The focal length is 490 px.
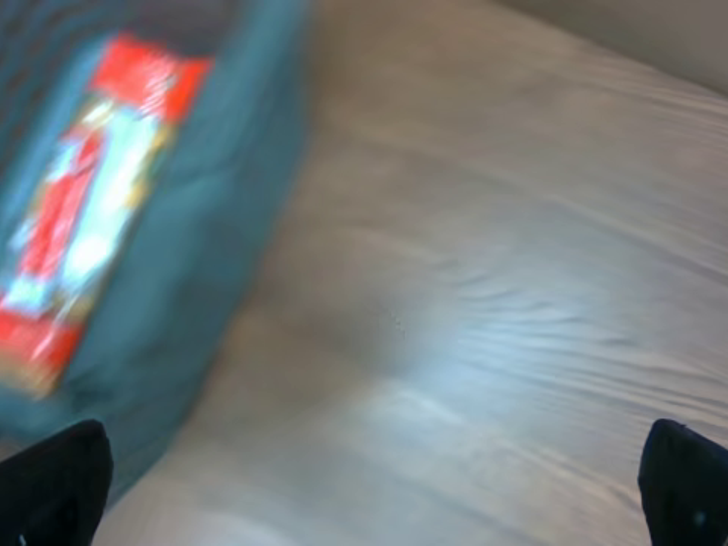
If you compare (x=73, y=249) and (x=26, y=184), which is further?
(x=26, y=184)

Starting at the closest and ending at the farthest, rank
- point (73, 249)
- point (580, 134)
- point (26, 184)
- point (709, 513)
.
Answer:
point (709, 513)
point (73, 249)
point (26, 184)
point (580, 134)

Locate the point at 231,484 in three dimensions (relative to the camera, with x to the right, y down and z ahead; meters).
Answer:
(-0.118, 0.188, 0.434)

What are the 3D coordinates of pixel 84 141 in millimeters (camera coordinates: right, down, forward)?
(-235, -110, 411)

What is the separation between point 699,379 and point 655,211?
158mm

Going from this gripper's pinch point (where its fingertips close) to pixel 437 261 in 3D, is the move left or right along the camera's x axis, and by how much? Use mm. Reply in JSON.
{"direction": "right", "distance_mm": 69}

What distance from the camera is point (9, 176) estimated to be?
0.422 m

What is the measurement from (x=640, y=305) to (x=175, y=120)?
448 millimetres

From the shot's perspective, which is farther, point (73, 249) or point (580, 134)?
point (580, 134)

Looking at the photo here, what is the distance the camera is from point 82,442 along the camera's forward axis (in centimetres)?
8.6

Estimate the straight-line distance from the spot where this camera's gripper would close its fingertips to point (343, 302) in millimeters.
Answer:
358

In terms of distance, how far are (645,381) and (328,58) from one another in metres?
0.424

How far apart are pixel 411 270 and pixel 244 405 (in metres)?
0.194

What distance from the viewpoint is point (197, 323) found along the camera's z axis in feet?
1.372

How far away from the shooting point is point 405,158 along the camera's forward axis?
468mm

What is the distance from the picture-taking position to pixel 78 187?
1.324 ft

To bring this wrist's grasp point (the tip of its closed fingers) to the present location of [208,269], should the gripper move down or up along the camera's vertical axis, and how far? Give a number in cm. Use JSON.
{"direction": "up", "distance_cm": 3.7}

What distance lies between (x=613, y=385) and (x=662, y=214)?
0.547 feet

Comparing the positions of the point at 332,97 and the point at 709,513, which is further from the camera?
the point at 332,97

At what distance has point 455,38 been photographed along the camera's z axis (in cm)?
48.2

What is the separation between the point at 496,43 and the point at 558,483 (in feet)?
1.364

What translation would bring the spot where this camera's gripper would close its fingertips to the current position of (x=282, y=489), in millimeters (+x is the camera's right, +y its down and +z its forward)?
(-71, 157, 339)

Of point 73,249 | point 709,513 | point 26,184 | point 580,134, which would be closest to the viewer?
point 709,513

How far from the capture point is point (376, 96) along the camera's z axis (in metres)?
0.476

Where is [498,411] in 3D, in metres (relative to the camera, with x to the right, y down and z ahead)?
(0.120, 0.124, 0.440)

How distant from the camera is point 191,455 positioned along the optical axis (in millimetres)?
437

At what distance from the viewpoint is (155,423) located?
0.406 metres
